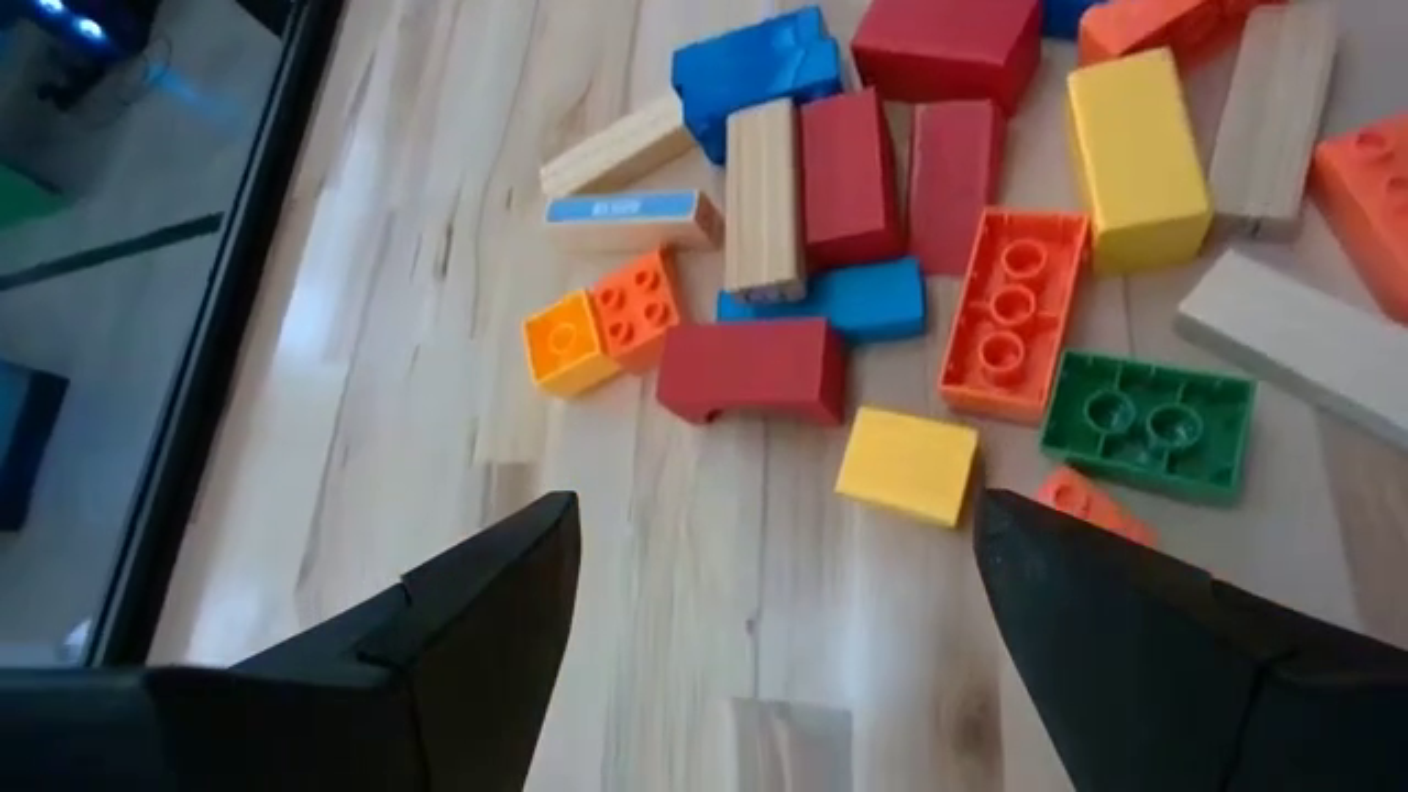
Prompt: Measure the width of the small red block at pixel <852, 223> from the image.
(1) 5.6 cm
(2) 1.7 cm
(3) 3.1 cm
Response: (3)

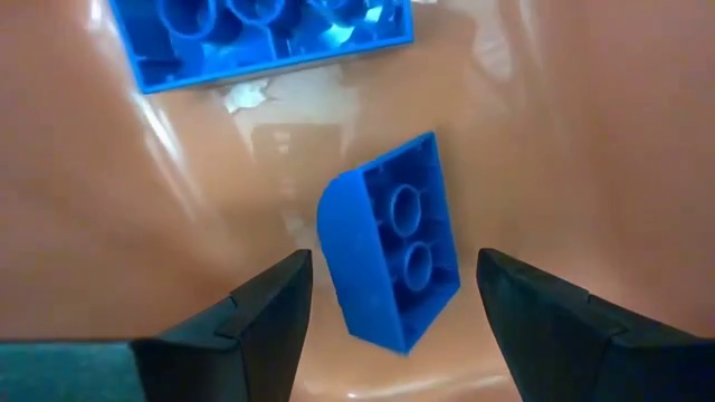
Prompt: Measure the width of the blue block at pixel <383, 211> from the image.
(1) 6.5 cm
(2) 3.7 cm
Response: (2)

